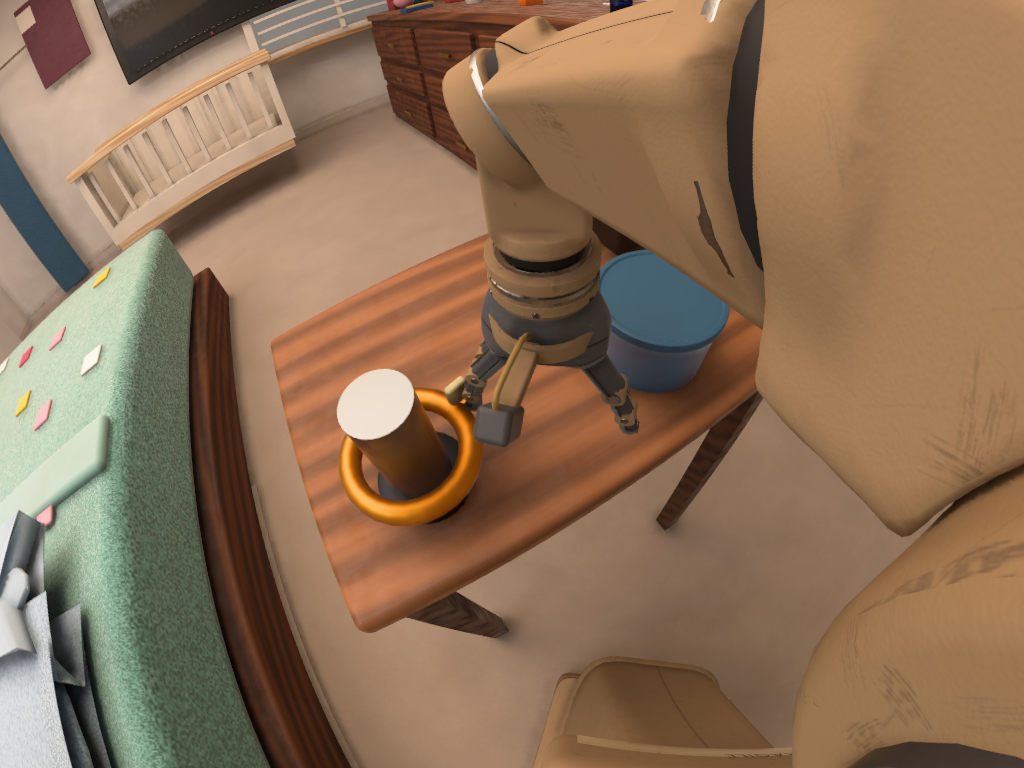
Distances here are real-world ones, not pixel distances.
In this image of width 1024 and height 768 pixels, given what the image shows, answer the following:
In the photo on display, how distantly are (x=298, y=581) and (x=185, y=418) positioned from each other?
2.051ft

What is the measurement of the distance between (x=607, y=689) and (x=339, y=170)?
311.9 centimetres

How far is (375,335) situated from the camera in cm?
49.8

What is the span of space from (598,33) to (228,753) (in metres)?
1.07

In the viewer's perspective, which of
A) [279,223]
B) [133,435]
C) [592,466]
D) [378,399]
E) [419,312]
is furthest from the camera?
[279,223]

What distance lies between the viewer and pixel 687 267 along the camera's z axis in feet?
0.21

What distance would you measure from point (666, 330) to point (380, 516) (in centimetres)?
27.3

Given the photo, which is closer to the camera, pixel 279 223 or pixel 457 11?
pixel 457 11

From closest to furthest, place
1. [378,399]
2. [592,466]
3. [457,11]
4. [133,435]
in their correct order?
1. [378,399]
2. [592,466]
3. [133,435]
4. [457,11]

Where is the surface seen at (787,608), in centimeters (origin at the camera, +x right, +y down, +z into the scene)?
(72.9, 59.4, 88.2)

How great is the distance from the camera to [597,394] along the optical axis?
0.42 m

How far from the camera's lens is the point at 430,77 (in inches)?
79.62

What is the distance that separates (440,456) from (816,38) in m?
0.34

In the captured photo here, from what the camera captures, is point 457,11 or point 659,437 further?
point 457,11

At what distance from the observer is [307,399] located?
45.4 cm

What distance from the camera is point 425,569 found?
0.34 metres

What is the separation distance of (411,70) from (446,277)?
255.0 centimetres

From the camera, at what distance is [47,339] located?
1.07 meters

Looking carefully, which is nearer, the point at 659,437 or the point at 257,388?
the point at 659,437

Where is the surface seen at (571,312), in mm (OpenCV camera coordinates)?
(29, -35, 212)

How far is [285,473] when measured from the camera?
128.6cm

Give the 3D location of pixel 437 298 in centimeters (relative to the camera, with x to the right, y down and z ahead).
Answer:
(-9.2, -10.5, 52.2)

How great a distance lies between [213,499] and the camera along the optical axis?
1006 mm
